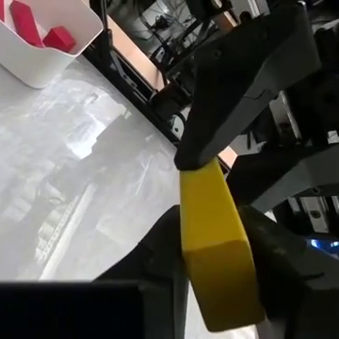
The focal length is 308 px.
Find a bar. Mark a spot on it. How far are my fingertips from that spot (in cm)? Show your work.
Where the fingertips would meet: pixel (207, 221), depth ~ 10.9 cm
Bar: pixel (209, 221), depth ~ 8.3 cm
Forward = object depth - fingertip depth = 8.3 - 10.9 = -2.6 cm
Right of the fingertips ~ -0.2 cm
Down from the fingertips ~ -0.4 cm
Straight-line distance = sqrt(forward**2 + right**2 + down**2) = sqrt((-2.6)**2 + (-0.2)**2 + (-0.4)**2) = 2.6 cm
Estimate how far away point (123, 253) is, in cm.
40.0
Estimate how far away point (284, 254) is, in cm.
6.9
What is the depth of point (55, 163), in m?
0.387
